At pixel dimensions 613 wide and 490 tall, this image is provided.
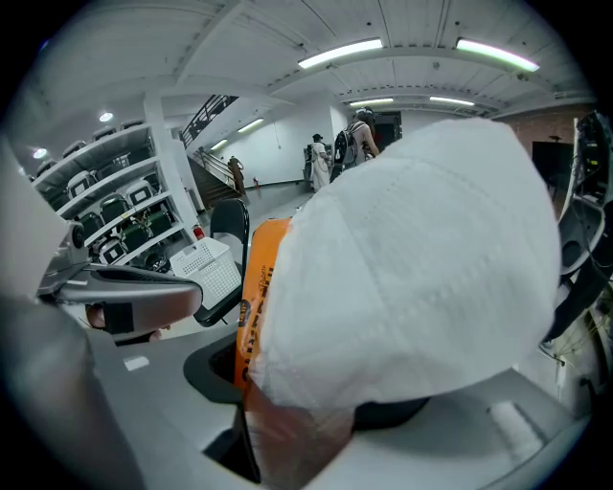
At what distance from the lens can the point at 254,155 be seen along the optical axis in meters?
4.705

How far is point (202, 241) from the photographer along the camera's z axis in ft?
2.484

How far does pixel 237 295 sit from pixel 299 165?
14.939 ft

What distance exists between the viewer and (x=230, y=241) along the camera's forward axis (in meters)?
2.187

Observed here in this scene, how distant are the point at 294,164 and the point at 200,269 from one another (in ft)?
15.336

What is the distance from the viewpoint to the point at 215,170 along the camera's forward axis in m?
4.520

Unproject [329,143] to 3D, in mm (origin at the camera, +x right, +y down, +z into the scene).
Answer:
(604, -2918, 3407)

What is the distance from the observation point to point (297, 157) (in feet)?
13.335

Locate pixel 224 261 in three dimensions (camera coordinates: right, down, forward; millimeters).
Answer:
(-361, 53, 585)

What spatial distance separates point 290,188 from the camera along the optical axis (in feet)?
13.022

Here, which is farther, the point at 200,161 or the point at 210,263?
the point at 200,161

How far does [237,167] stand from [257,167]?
116.8cm

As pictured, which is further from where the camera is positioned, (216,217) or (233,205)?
(216,217)

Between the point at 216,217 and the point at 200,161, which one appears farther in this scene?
the point at 200,161

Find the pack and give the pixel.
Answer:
(254,287)

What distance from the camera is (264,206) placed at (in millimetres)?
3234

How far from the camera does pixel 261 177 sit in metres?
5.134

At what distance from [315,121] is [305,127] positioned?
1.212ft
